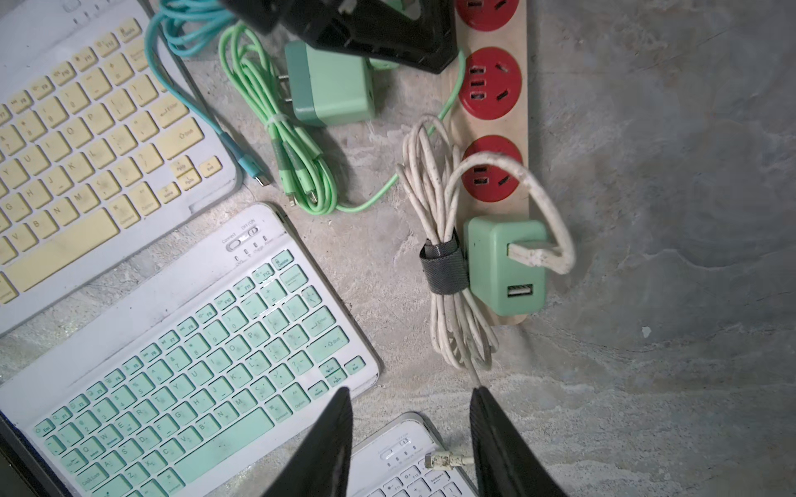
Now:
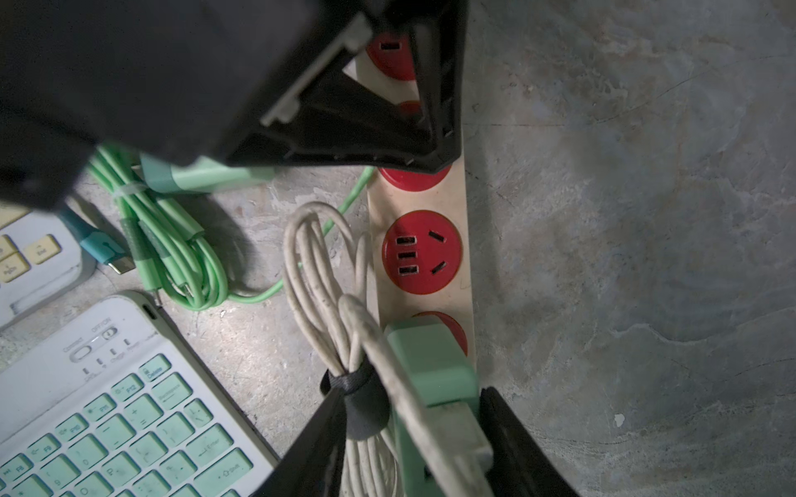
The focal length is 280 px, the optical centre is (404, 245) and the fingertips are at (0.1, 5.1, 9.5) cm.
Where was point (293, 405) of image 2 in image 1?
[379, 298]
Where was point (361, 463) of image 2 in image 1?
[447, 313]
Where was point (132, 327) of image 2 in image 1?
[269, 227]
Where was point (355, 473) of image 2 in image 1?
[442, 320]
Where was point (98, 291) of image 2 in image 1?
[243, 201]
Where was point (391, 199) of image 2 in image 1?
[470, 125]
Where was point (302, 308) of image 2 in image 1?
[414, 191]
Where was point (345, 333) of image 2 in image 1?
[445, 209]
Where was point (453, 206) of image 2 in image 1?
[518, 132]
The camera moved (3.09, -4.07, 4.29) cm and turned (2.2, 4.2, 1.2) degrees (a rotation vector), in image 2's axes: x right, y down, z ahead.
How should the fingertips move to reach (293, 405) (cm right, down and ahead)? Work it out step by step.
Match in image 1: (379, 298)
Lens distortion: small
Without the rotation = (379, 298) rotated by (-2.2, -4.2, -1.2) degrees = (359, 311)
Shift in y = 311 - 405 = -94 px
Pixels from centre = 311 - 245 = 66 px
Depth = (focal length · move down - pixels from centre · move ahead) / shift = (280 · (-4.07) - 66 · 4.29) / (-94) = (-1139.6 - 283.14) / (-94) = -1422.74 / (-94) = 15.1 cm
Right of the camera ≈ -6.0 cm
Down from the camera ≈ 8.1 cm
From the fingertips = (right, down, depth) - fingertips = (-6.0, 8.1, 15.1) - (0.1, 5.1, 9.5) = (-6.1, 3.0, 5.6) cm
Would the fingertips close on that exact spot? no
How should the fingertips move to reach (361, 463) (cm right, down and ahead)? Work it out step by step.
Match in image 1: (447, 313)
Lens distortion: small
Without the rotation = (447, 313) rotated by (-2.2, -4.2, -1.2) degrees = (428, 323)
Shift in y = 323 - 463 = -140 px
Pixels from centre = 323 - 245 = 78 px
Depth = (focal length · move down - pixels from centre · move ahead) / shift = (280 · (-4.07) - 78 · 4.29) / (-140) = (-1139.6 - 334.62) / (-140) = -1474.22 / (-140) = 10.5 cm
Right of the camera ≈ -1.7 cm
Down from the camera ≈ 7.6 cm
From the fingertips = (right, down, depth) - fingertips = (-1.7, 7.6, 10.5) - (0.1, 5.1, 9.5) = (-1.8, 2.5, 1.0) cm
Would the fingertips close on that exact spot? no
